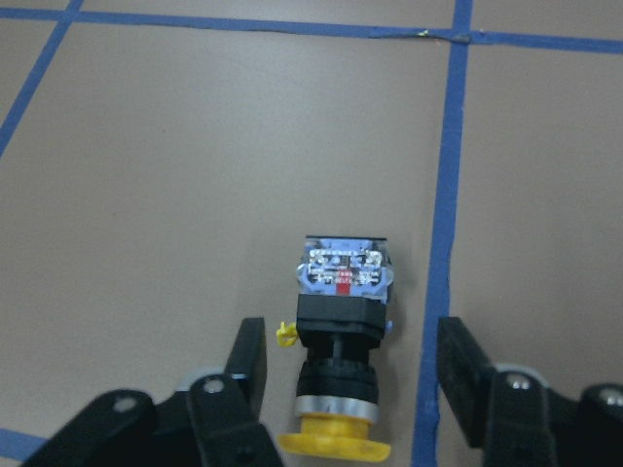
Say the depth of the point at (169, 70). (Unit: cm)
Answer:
26.6cm
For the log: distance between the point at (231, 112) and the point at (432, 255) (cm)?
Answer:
13.2cm
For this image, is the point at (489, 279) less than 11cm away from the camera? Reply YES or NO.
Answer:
NO
